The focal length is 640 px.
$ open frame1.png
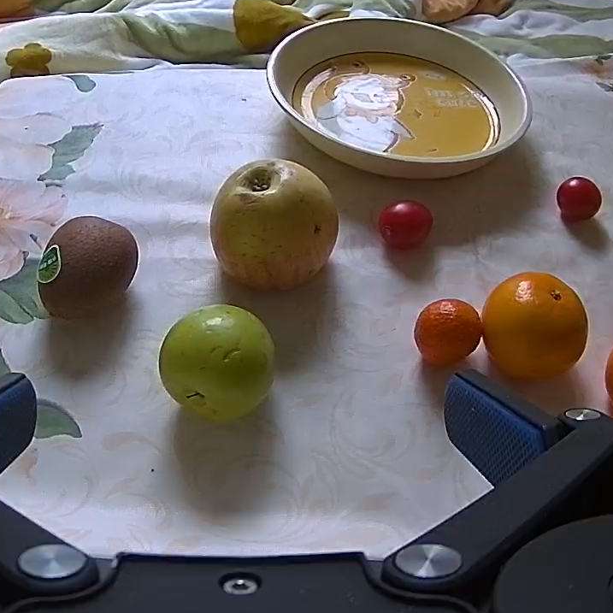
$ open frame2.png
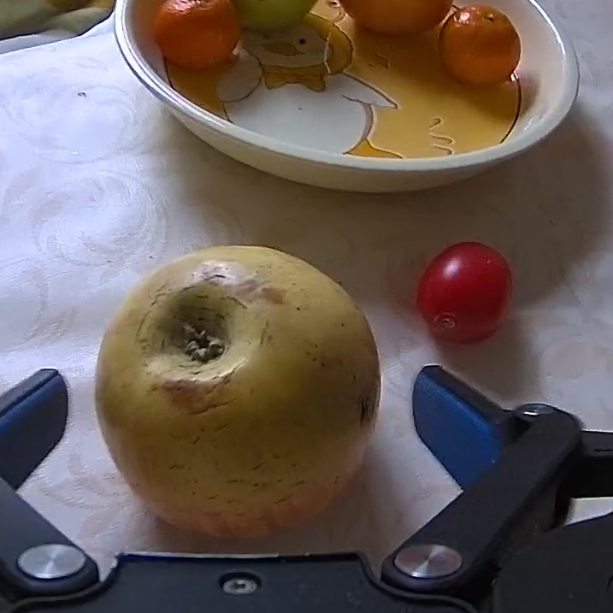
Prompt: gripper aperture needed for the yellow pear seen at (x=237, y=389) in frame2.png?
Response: To grasp the yellow pear seen at (x=237, y=389) in frame2.png, the gripper must open about 0.058 m.

